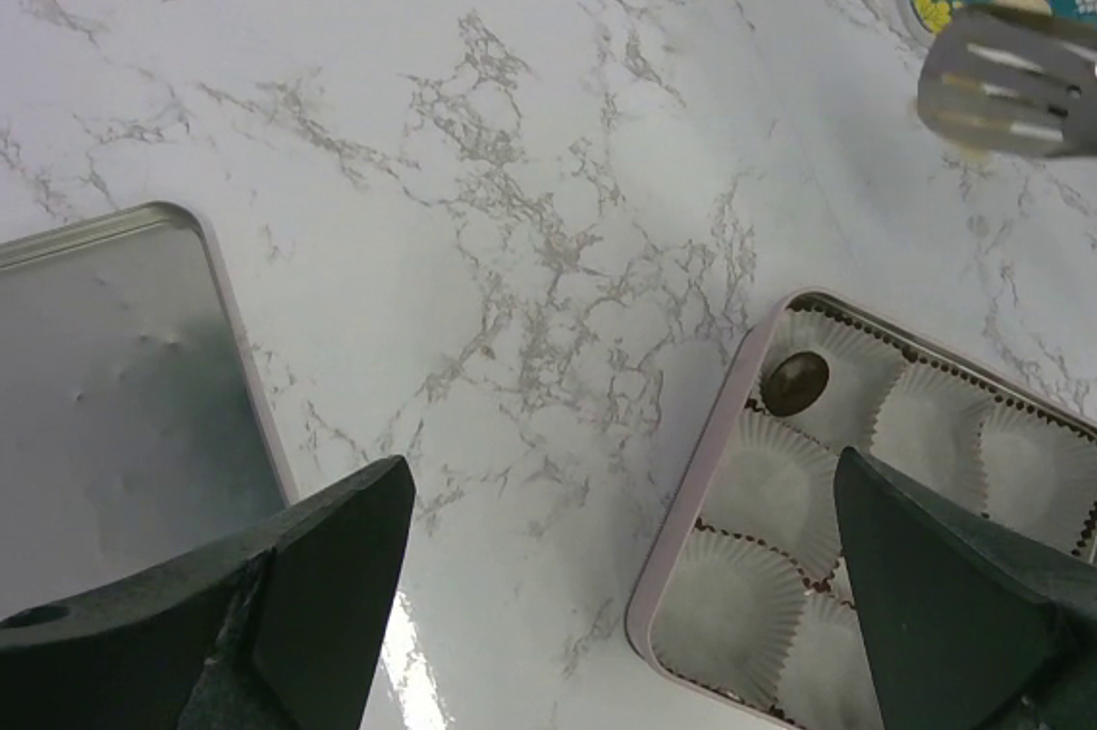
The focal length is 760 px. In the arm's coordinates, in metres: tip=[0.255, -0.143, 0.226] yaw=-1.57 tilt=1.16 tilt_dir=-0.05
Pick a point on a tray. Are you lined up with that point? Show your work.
Tray: at (756, 599)
Where the gripper would land if it went straight down: (567, 543)
Error right in the picture ≈ 0.086 m
Error up in the picture ≈ -0.026 m
Picture right, in the arm's axes = (cos(yaw), sin(yaw)) = (cos(-1.57), sin(-1.57)) = (0.001, -1.000)
Picture up, in the arm's axes = (-sin(yaw), cos(yaw)) = (1.000, 0.001)
Move = error right * picture right + error up * picture up = 0.086 * (0.001, -1.000) + (-0.026) * (1.000, 0.001) = (-0.026, -0.086) m
Target = tip + move = (0.255, -0.143) + (-0.026, -0.086) = (0.229, -0.229) m
Distance to move = sqrt((-0.026)^2 + (-0.086)^2) = 0.090 m
Lined up (within 0.02 m)? 0.090 >= 0.02, so no
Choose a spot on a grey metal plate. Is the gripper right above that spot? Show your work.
Grey metal plate: at (135, 463)
Where the gripper would land if it went straight down: (567, 543)
Error right in the picture ≈ -0.195 m
Error up in the picture ≈ 0.033 m
Picture right, in the arm's axes = (cos(yaw), sin(yaw)) = (cos(-1.57), sin(-1.57)) = (0.001, -1.000)
Picture up, in the arm's axes = (-sin(yaw), cos(yaw)) = (1.000, 0.001)
Move = error right * picture right + error up * picture up = -0.195 * (0.001, -1.000) + 0.033 * (1.000, 0.001) = (0.033, 0.195) m
Target = tip + move = (0.255, -0.143) + (0.033, 0.195) = (0.288, 0.052) m
Distance to move = sqrt(0.033^2 + 0.195^2) = 0.198 m
Lined up (within 0.02 m)? 0.198 >= 0.02, so no
